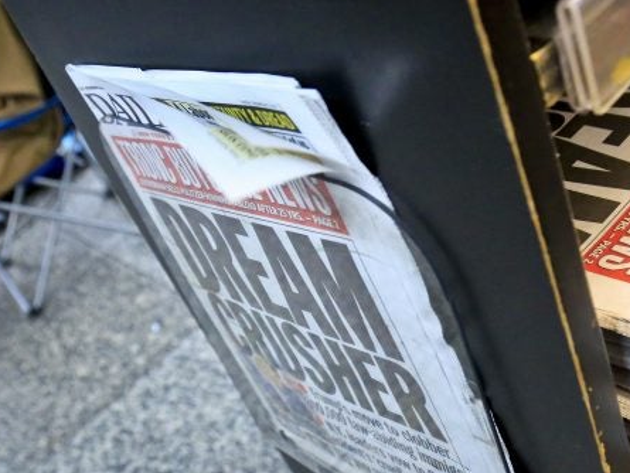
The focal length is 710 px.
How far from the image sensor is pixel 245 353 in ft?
2.56

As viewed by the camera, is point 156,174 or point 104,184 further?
point 104,184

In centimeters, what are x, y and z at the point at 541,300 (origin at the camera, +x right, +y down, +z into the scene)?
(13, 4, 39)

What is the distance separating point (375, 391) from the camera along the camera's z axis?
598 mm

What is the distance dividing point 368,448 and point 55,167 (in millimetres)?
2379

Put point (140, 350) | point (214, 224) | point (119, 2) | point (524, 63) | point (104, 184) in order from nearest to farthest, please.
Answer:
point (524, 63) < point (119, 2) < point (214, 224) < point (140, 350) < point (104, 184)

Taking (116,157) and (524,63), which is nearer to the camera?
(524,63)

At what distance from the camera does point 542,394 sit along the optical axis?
449 mm

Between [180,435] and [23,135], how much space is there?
1031 mm

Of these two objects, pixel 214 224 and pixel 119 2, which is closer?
pixel 119 2

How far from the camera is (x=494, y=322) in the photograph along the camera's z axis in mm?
431

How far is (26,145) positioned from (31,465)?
0.90 meters

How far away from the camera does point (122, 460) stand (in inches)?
63.5

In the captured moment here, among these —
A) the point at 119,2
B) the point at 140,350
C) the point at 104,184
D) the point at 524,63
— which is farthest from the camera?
the point at 104,184

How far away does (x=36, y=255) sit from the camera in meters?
2.53

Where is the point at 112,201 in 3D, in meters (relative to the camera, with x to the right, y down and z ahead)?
(-0.73, -0.13, 2.57)

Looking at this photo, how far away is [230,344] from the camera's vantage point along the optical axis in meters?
0.80

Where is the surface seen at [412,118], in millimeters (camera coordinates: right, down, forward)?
(51, -62, 364)

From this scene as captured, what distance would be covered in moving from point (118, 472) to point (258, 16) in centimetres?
141

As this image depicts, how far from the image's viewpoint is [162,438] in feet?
5.33

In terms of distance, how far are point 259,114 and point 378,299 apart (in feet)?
0.51

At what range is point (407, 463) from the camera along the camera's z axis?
0.66m

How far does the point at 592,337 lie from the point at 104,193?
2.38 m
